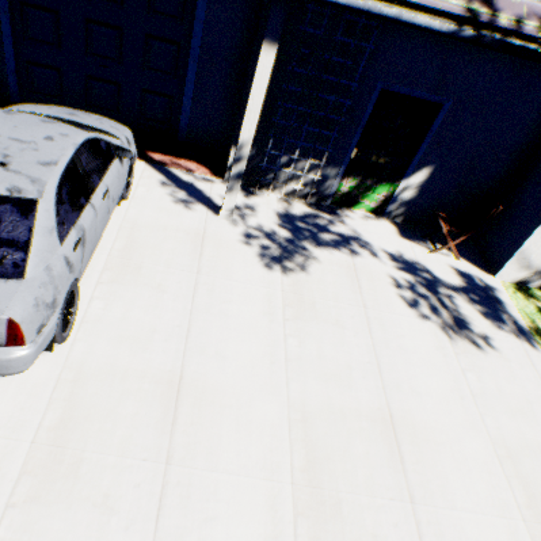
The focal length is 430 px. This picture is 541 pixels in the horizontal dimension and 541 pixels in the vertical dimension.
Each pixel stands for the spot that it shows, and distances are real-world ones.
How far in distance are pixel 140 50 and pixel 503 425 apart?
8.26m

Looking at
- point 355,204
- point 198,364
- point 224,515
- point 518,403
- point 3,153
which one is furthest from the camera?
point 355,204

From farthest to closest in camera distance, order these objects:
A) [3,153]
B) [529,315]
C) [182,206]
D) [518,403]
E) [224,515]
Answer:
[529,315] > [182,206] > [518,403] > [3,153] > [224,515]

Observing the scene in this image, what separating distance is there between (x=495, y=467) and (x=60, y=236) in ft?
17.6

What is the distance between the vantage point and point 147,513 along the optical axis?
3.52 meters

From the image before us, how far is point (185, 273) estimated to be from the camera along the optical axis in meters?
6.01

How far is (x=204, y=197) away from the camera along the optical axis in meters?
7.65

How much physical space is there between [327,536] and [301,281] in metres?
3.57

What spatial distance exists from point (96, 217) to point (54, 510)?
3121 millimetres

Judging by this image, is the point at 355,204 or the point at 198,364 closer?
the point at 198,364

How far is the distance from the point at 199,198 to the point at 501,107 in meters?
5.04

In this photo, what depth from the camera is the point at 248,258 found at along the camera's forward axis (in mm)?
6689

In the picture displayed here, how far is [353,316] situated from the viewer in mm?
6351

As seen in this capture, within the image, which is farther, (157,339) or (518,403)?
(518,403)

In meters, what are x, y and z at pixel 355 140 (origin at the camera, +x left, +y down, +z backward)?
(-1.40, -2.18, -7.86)

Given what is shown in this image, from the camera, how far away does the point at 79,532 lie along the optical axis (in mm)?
3241

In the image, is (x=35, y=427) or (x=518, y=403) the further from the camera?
(x=518, y=403)

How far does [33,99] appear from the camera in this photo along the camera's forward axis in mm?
8425

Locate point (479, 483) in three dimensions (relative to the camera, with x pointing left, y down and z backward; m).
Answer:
(-2.24, 2.33, -4.83)

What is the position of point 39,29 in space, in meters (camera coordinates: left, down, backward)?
(4.14, -4.27, -7.70)

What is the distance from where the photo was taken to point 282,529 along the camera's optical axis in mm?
3785

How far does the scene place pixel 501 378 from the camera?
6247 mm

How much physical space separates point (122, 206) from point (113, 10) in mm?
3565
